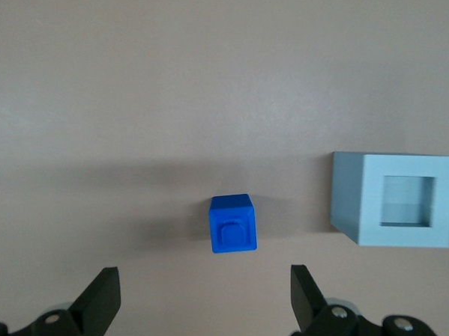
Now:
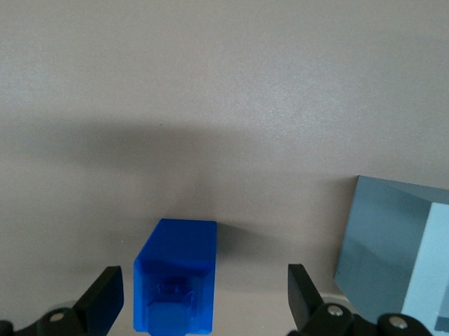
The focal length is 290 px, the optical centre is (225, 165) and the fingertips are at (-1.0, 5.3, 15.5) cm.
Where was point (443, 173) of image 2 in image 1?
[387, 142]
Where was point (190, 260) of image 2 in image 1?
[240, 207]
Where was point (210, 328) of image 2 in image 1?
[255, 246]
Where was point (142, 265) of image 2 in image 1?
[213, 212]
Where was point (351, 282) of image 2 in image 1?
[338, 218]
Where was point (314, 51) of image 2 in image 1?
[293, 79]
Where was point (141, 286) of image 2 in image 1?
[214, 223]
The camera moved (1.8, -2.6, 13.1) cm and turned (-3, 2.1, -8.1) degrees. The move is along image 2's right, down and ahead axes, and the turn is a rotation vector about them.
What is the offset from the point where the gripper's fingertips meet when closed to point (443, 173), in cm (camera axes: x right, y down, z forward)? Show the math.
In image 1: (387, 142)
Lens distortion: small
With the camera's turn undone = (387, 142) rotated by (3, -2.1, 8.1) degrees = (377, 149)
Shift in x = 377 − 443 = -66 px
Pixels from centre = 377 − 225 = 152 px
Depth = (focal length × move right − pixels from centre × move ahead) / shift = (290 × 1.8 − 152 × 13.1) / (-66) = (522 − 1991.2) / (-66) = -1469.2 / (-66) = 22.3 cm
Right of the camera ≈ 17.0 cm
Down from the camera ≈ 0.6 cm
Offset = (right, down, depth) − fingertips = (17.0, 0.6, 22.3) − (-1.0, 5.3, 15.5) = (18.0, -4.7, 6.8) cm
Would closing now pinch that exact spot? no
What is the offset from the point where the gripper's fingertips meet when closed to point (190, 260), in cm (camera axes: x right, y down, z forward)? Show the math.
In image 1: (240, 207)
Lens distortion: small
With the camera's turn undone = (240, 207) rotated by (3, -2.1, 8.1) degrees = (224, 193)
Shift in y = 193 − 260 = -67 px
Pixels from centre = 193 − 165 = 28 px
Depth = (focal length × move down − pixels from centre × move ahead) / shift = (290 × (-2.6) − 28 × 13.1) / (-67) = (-754 − 366.8) / (-67) = -1120.8 / (-67) = 16.7 cm
Right of the camera = (x − centre x) × depth / focal length = (190 − 225) × 16.7 / 290 = -2.0 cm
Down from the camera = (y − centre y) × depth / focal length = (260 − 165) × 16.7 / 290 = 5.5 cm
Offset = (right, down, depth) − fingertips = (-2.0, 5.5, 16.7) − (-1.0, 5.3, 15.5) = (-1.0, 0.2, 1.2) cm
Would closing now pinch that exact spot? maybe
